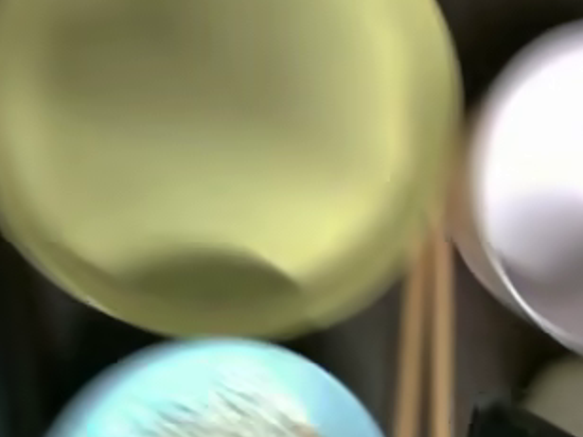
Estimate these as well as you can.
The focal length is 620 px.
camera to the spot at x=212, y=332 distance pls
Approx. 23.5 centimeters.

Say how far the spot at x=538, y=398 is from the spot at x=284, y=320.
Approx. 11.6 centimeters.

From the camera, how far is the spot at x=69, y=156?
Approx. 23.0 centimeters.

Give me the depth of the spot at x=258, y=203.
Approx. 25.1 centimeters.

I want to know how far the spot at x=106, y=38 is from the camera.
Approx. 24.1 centimeters.

Quick sanity check: the spot at x=284, y=320 more than 49 centimeters out from the camera?
No.

Please compute the straight-line distance between the spot at x=106, y=38 and the spot at x=212, y=332.
Approx. 12.4 centimeters.

how far the spot at x=258, y=203 from the spot at x=69, y=156
Approx. 7.7 centimeters.

